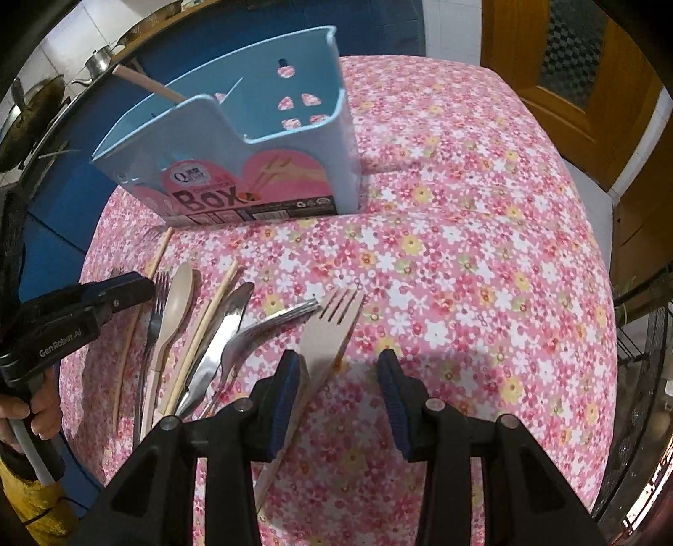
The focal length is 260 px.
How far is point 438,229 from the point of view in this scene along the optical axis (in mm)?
144

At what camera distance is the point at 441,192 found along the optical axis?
0.527ft

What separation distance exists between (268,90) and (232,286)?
0.134 meters

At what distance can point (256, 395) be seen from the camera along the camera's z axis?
87mm

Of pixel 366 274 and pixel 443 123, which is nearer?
pixel 366 274

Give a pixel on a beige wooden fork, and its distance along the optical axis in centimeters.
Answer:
[332, 328], 13.4 centimeters

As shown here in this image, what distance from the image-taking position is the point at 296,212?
0.557 ft

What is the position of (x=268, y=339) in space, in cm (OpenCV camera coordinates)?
(-3.9, 2.7, 14.1)

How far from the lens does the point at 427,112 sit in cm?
18.9

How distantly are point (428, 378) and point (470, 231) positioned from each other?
90 mm

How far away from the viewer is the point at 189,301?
0.504 feet

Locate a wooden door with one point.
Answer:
[567, 63]

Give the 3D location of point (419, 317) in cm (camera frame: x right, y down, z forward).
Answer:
(4.2, 1.3, 12.8)

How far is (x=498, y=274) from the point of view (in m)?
0.125

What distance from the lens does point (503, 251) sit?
0.130m

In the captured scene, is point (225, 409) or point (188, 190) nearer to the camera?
point (225, 409)

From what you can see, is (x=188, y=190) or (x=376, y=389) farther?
(x=188, y=190)

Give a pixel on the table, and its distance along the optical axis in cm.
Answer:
(483, 251), 13.2 cm

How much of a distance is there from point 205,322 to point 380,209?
142 millimetres

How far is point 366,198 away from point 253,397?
0.503 feet
